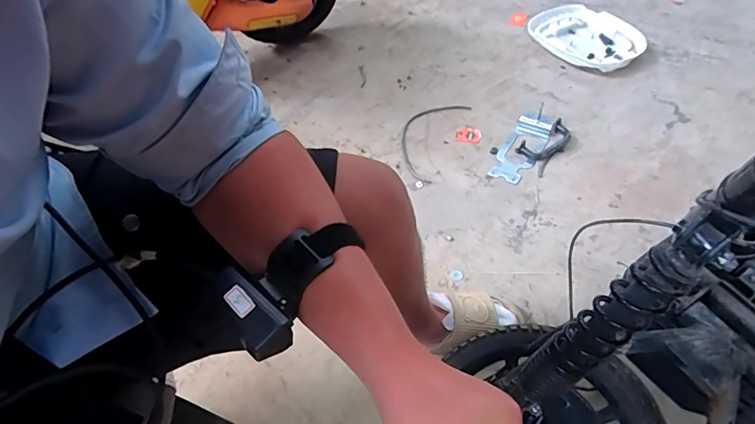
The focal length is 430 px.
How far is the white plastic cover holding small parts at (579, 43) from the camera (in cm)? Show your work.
Endpoints: (527, 19), (643, 52)
Actual size ≈ 40.3 cm
Apparent size = √((643 - 527)² + (52 - 19)²) = 121 px
Distance from the camera = focal length × actual size / apparent size = 430 × 40.3 / 121 = 143.2 cm
